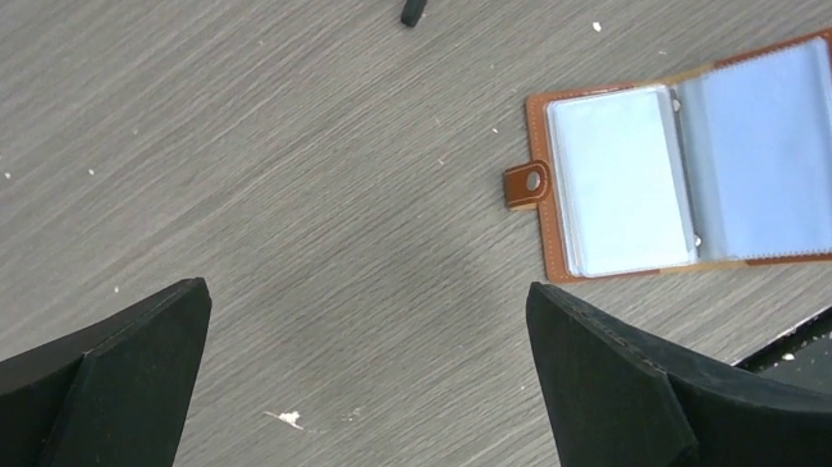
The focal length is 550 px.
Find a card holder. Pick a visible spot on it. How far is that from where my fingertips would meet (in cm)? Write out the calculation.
Where the fingertips would meet: pixel (364, 293), depth ≈ 14.9 cm
Card holder: pixel (713, 166), depth ≈ 27.5 cm
Forward = object depth - fingertip depth = 27.5 - 14.9 = 12.6 cm
Right of the fingertips ≈ 17.2 cm
Down from the fingertips ≈ -4.8 cm
Total distance = sqrt(forward^2 + right^2 + down^2) = sqrt(12.6^2 + 17.2^2 + (-4.8)^2) = 21.9 cm
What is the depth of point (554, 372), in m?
0.126
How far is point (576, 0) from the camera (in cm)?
30.7
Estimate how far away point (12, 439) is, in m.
0.068
